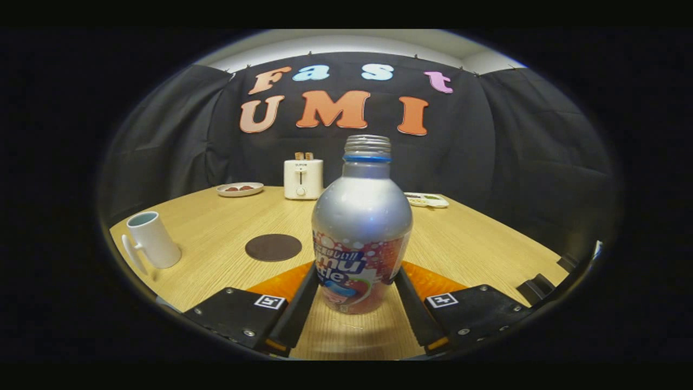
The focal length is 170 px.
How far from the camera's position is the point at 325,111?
0.827 m

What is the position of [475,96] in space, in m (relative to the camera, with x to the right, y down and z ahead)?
(0.817, -0.764, 0.711)

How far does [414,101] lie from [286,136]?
748 mm

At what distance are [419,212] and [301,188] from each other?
42.9 cm

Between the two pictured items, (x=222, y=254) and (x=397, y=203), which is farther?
(x=222, y=254)

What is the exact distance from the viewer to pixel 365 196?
9.8 centimetres

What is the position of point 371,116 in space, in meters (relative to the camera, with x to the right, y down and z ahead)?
(0.102, -0.486, 0.817)

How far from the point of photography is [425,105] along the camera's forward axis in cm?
77.1

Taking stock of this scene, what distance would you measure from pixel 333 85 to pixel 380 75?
285 millimetres

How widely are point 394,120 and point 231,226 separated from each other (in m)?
0.882

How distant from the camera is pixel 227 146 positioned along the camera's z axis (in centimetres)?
88.4

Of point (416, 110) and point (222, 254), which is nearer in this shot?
point (222, 254)

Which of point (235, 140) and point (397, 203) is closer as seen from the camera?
point (397, 203)

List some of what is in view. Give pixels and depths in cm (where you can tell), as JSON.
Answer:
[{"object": "white toaster", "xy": [303, 178], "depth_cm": 61.9}, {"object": "bottle", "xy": [361, 227], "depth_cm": 9.3}, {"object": "desk", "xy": [476, 244], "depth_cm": 29.6}, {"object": "cup", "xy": [152, 240]}, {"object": "coaster", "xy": [273, 247], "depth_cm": 26.7}, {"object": "plate", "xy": [240, 189]}]

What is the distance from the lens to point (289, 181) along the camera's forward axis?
2.010 feet

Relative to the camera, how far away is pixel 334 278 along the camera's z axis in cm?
11.0

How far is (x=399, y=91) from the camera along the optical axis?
0.766m

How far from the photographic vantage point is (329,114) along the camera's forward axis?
0.829m
